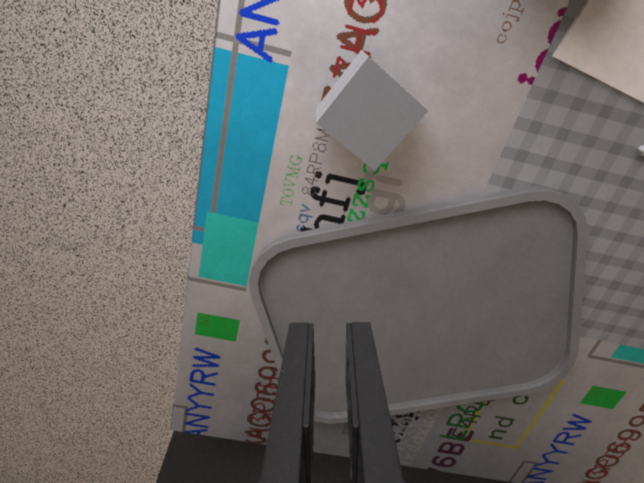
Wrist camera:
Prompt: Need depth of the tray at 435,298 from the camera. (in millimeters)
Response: 381

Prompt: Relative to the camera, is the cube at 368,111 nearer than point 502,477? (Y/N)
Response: Y

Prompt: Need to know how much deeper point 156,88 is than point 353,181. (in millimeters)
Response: 742

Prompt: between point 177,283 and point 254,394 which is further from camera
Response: point 177,283

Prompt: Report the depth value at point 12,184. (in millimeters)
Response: 1194

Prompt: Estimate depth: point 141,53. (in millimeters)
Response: 1038

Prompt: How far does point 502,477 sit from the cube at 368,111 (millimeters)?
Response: 471

